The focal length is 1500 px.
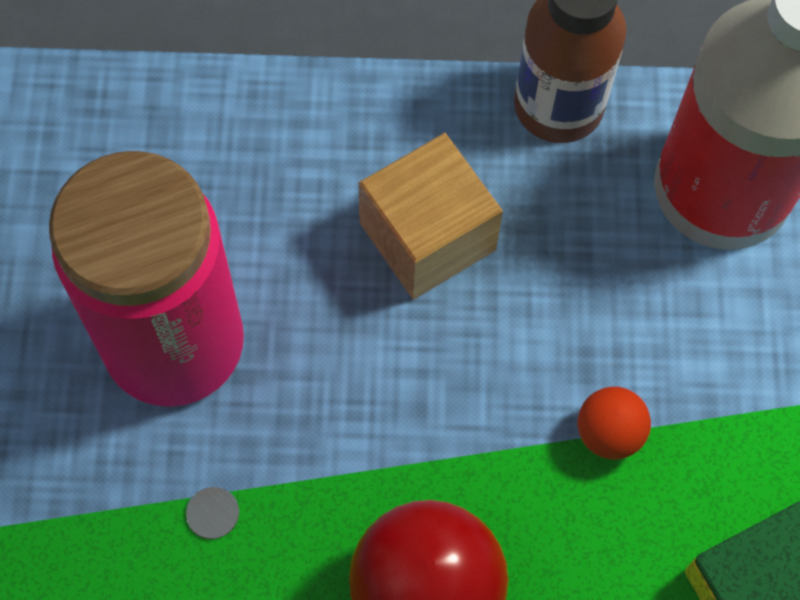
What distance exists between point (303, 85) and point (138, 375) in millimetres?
188

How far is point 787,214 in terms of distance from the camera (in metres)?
0.711

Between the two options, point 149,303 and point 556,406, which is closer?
point 149,303

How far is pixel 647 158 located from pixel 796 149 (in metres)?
0.123

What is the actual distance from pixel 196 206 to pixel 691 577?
10.70 inches

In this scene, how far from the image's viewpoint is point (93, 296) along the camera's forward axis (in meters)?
0.575

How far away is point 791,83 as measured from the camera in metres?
0.604

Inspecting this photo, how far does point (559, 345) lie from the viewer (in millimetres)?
706

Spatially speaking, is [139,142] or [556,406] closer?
[556,406]

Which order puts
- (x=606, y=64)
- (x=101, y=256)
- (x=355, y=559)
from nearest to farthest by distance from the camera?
(x=101, y=256) < (x=355, y=559) < (x=606, y=64)

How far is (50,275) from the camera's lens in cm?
71.6

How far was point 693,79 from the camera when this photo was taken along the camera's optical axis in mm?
646

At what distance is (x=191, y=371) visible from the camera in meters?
0.651

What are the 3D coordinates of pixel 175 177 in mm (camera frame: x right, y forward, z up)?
(-87, 581, 47)

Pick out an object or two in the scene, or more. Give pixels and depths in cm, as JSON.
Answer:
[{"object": "ball", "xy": [614, 423], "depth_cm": 65.9}, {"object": "cube", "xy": [429, 215], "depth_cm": 67.7}]

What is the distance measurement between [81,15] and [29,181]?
35.0 centimetres

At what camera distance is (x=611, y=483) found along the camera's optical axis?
68.2cm

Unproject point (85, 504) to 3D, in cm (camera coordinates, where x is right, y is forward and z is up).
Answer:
(-14.1, 67.5, -9.2)
